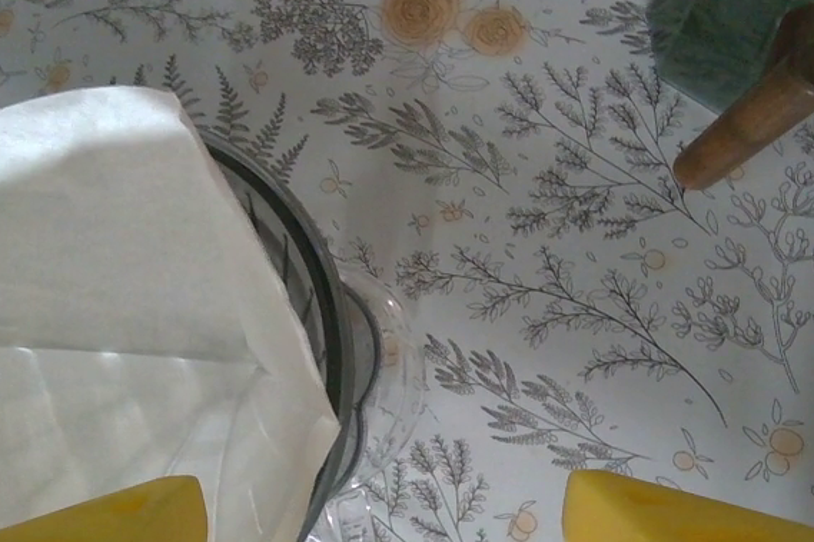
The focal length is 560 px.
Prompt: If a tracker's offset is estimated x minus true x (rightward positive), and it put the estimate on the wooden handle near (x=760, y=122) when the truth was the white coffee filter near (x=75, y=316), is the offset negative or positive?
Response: positive

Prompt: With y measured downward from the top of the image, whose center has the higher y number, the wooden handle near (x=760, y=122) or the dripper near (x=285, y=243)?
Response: the dripper

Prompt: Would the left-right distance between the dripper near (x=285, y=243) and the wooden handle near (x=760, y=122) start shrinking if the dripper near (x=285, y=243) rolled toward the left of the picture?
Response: no

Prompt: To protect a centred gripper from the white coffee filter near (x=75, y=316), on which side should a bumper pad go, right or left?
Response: left

